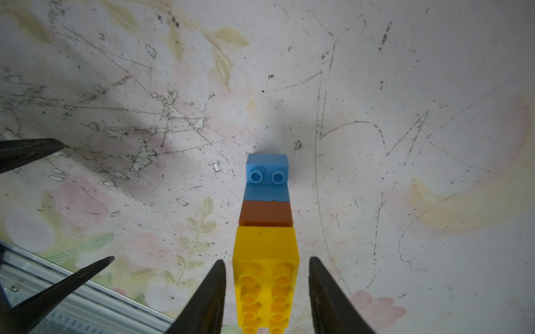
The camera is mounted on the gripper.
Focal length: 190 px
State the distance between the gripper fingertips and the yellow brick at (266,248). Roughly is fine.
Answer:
1 cm
